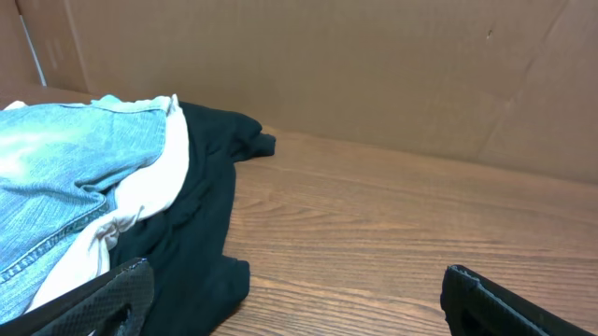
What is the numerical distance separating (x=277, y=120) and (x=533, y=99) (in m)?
0.488

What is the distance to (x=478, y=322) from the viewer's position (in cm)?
7.8

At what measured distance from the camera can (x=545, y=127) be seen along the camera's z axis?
0.595 meters

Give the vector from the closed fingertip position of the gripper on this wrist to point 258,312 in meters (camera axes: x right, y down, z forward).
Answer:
(-0.036, 0.092, 0.170)

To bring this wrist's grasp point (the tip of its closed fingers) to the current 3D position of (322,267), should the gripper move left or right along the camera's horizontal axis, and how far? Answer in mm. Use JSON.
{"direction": "right", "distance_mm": 25}

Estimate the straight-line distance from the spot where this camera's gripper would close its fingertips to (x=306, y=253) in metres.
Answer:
0.248

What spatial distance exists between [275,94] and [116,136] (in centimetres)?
27.9

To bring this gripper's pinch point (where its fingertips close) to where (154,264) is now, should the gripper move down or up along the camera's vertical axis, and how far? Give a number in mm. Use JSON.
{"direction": "down", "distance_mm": 45}

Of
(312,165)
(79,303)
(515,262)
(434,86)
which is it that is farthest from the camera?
(434,86)

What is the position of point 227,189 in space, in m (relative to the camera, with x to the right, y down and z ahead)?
(-0.096, 0.027, 0.398)

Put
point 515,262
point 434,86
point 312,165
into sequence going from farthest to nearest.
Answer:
point 434,86 > point 312,165 > point 515,262

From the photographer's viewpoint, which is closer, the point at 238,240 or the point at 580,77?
the point at 238,240

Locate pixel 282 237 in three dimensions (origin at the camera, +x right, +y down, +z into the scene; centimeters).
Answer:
(-2.1, 7.9, 35.0)

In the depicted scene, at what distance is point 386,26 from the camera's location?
50.2 cm

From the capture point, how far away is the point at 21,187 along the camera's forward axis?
0.813 feet

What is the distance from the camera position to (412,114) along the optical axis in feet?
1.929

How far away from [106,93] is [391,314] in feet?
2.084

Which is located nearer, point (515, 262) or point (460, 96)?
point (515, 262)

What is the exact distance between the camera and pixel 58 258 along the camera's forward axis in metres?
0.215

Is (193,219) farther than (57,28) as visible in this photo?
No

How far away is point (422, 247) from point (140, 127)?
16.40 inches

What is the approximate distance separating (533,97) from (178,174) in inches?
24.97

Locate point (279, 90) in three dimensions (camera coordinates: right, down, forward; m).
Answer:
(-0.039, -0.149, 0.571)

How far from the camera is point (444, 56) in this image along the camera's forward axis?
52.6 centimetres

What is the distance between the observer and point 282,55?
53.6 centimetres

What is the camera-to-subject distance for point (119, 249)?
0.239m

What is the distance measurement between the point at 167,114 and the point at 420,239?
40.3 centimetres
